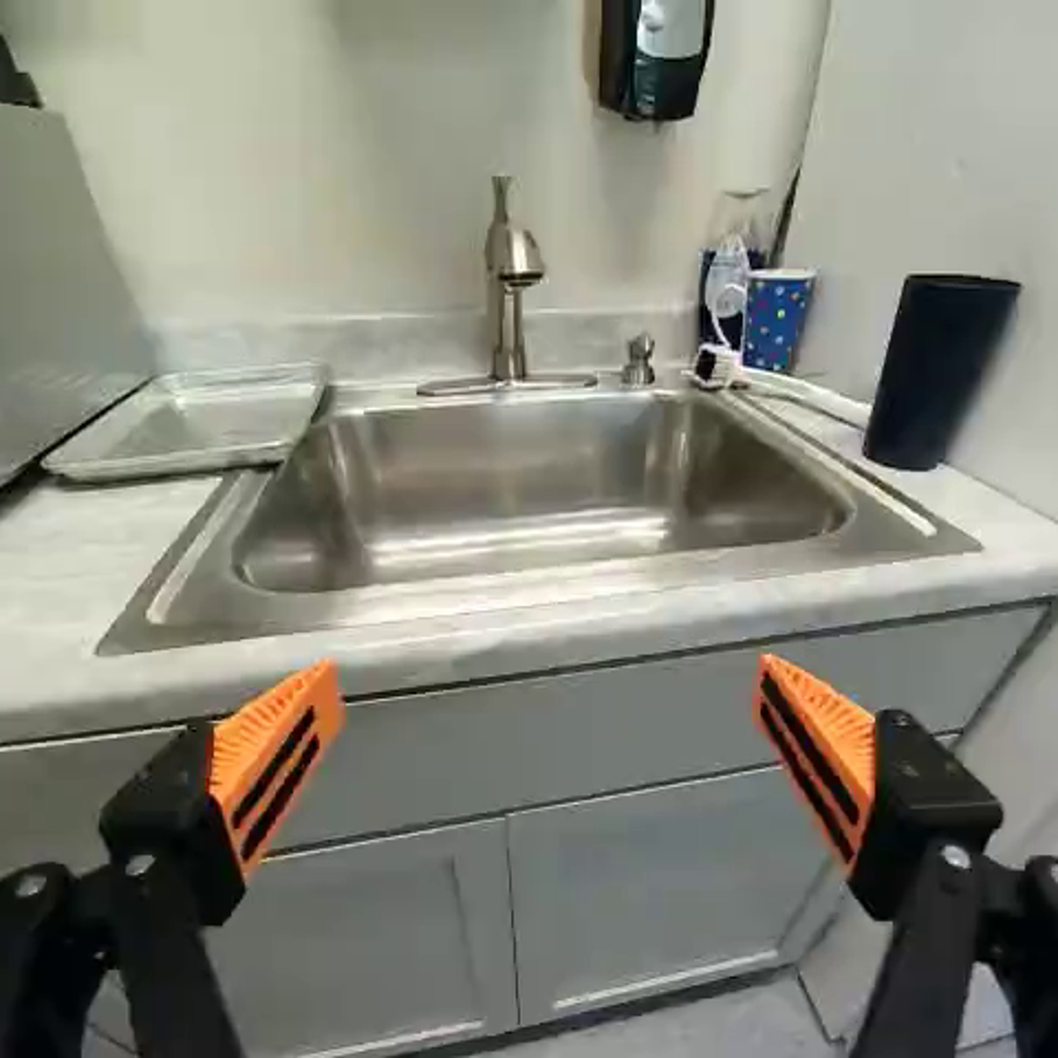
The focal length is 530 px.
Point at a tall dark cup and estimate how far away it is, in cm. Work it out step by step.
Pixel: (942, 373)
Edges: (913, 471), (964, 277)
Size in the image = √((964 − 913)² + (471 − 277)²) = 201 px
Physical size ≈ 17.3 cm
Distance = focal length × physical size / size in the image = 530 × 17.3 / 201 = 45.6 cm
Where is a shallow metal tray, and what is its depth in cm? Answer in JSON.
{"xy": [195, 419], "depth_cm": 67.5}
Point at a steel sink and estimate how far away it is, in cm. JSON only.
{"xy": [534, 541], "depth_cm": 78.3}
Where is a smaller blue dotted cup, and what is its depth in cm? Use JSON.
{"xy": [774, 322], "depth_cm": 71.1}
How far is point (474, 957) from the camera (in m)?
0.62
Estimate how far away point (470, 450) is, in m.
0.75
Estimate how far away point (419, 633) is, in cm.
33.6
